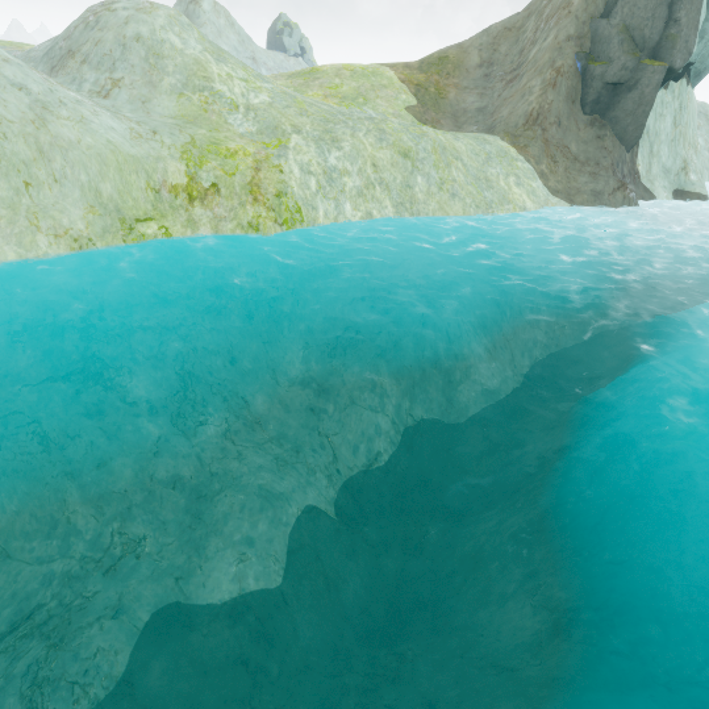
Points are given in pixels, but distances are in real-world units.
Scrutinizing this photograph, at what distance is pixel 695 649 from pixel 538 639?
314 centimetres

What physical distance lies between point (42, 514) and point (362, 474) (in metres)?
9.85

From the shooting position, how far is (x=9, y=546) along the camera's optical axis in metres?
10.8

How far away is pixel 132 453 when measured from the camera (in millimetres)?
12112

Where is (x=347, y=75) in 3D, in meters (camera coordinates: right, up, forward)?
(-0.46, 21.38, 32.65)

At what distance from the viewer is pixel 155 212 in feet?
53.4

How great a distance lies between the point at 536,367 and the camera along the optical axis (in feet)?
71.5

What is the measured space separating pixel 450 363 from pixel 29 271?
50.2ft

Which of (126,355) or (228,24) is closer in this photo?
(126,355)

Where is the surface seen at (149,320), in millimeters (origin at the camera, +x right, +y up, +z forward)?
(-6699, 1109, 13969)

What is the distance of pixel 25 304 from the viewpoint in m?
12.8

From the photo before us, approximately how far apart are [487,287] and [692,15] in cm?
2525

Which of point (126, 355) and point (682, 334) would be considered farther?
point (682, 334)

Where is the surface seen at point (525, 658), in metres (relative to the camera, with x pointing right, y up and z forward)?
(3.92, -6.96, 9.44)

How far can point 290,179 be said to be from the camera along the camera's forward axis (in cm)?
1875

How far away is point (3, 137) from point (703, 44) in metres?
41.3

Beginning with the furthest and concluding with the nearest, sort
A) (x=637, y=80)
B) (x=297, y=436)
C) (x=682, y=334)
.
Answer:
(x=637, y=80), (x=682, y=334), (x=297, y=436)

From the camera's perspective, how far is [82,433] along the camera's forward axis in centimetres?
1171

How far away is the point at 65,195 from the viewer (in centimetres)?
1466

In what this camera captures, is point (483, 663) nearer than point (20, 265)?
Yes

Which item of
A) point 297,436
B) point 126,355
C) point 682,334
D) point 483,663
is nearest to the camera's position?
point 483,663

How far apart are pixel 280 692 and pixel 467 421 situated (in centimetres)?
1146

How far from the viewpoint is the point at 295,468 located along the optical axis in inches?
545
